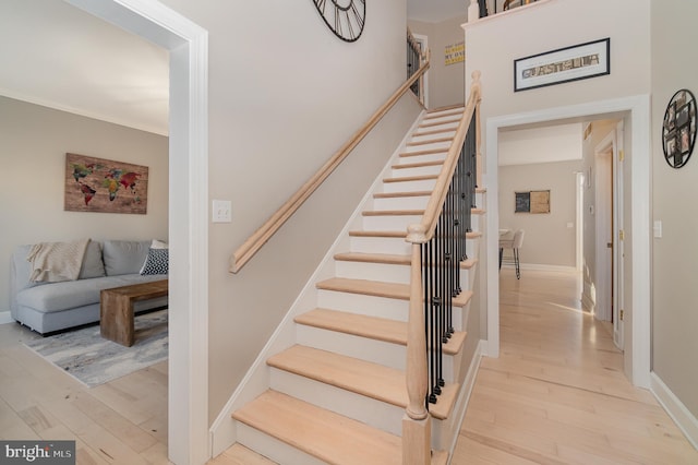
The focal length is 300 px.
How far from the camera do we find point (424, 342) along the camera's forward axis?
112cm

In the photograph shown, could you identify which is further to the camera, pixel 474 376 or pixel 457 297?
pixel 474 376

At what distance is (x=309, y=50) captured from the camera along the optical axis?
2158 mm

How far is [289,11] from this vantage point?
77.9 inches

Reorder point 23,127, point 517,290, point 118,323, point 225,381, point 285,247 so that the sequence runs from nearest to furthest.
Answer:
point 225,381
point 285,247
point 118,323
point 23,127
point 517,290

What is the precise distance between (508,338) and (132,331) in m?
3.62

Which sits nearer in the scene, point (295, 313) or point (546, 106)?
point (295, 313)

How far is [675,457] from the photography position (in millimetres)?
1484

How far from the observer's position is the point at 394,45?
3.54 m

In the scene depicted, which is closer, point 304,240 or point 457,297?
point 457,297

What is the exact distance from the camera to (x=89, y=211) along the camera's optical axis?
13.7ft

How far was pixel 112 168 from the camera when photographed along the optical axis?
174 inches

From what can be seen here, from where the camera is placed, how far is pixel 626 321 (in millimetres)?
2279

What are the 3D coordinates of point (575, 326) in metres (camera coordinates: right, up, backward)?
(2.52, -1.05, -3.38)

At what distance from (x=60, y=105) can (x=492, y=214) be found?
528 cm

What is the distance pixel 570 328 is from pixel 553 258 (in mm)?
4830

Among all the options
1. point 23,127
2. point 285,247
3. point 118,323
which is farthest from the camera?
point 23,127

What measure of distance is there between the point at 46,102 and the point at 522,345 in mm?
6078

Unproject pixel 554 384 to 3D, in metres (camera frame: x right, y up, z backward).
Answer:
(1.48, -1.09, -2.18)

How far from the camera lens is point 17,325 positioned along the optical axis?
3410 mm

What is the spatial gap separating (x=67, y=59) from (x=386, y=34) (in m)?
3.19

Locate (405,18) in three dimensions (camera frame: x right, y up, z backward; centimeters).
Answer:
(70, 269, -380)

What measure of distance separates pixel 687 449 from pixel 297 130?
278cm
